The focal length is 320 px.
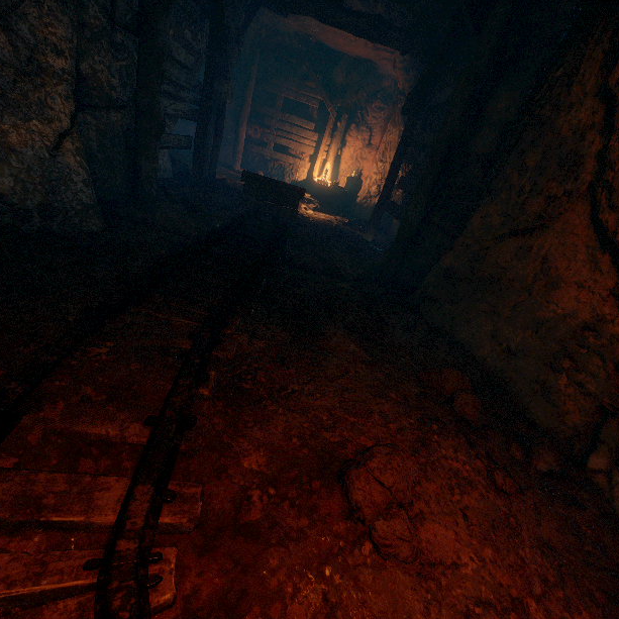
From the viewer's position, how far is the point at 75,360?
72.7 inches

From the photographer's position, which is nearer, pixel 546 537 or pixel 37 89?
pixel 546 537

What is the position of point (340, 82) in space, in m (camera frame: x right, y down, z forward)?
(1.07, -7.76, 11.15)

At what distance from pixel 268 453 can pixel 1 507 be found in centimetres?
108

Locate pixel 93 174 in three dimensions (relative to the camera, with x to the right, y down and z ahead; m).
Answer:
(-3.03, -1.90, 4.55)

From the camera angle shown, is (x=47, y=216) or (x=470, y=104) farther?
(x=470, y=104)

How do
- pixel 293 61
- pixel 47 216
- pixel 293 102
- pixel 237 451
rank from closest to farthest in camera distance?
pixel 237 451
pixel 47 216
pixel 293 61
pixel 293 102

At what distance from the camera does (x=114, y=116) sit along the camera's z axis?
4.47 meters

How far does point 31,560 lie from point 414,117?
804 centimetres

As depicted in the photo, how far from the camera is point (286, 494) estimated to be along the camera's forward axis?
159cm

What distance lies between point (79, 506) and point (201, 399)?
0.79 meters

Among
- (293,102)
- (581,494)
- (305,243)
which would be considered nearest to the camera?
(581,494)

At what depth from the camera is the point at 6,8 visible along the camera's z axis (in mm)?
2722

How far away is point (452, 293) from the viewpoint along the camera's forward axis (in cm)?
373

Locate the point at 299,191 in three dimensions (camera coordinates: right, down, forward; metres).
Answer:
(-0.19, -2.19, 6.02)

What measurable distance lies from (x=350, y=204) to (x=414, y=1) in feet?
19.1

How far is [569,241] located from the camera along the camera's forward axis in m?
2.87

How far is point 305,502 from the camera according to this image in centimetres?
159

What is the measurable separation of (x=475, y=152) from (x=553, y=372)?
3177mm

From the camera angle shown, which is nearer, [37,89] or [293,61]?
[37,89]

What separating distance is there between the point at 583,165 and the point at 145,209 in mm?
5162

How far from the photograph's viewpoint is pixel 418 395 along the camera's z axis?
2.54 metres

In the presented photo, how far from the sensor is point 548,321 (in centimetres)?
289
